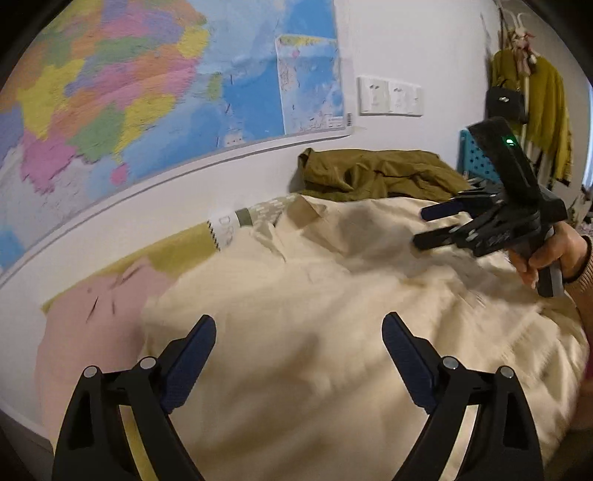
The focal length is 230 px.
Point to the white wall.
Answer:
(407, 55)

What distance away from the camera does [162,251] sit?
0.316 metres

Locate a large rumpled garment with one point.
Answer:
(314, 314)

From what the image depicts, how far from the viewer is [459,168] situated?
69.2 centimetres

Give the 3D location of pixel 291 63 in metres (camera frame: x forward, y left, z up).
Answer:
(0.274, 0.008, 0.297)

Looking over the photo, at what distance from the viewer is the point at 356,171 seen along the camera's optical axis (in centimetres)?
36.6

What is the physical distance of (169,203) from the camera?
0.311 metres

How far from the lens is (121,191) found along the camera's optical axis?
264mm

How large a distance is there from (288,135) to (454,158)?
2.208 feet

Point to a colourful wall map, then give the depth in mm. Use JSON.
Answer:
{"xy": [148, 86], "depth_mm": 205}

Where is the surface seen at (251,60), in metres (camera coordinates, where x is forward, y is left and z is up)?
(0.248, 0.066, 0.284)

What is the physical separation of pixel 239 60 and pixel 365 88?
24.9 centimetres

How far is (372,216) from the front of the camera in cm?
31.2

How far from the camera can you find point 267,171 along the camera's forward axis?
14.40 inches

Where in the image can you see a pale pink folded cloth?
[86, 296]

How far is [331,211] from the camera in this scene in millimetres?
330

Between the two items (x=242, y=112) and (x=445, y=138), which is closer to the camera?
(x=242, y=112)

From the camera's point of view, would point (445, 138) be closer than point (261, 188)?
No

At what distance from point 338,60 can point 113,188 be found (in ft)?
1.411

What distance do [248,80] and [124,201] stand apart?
261 mm
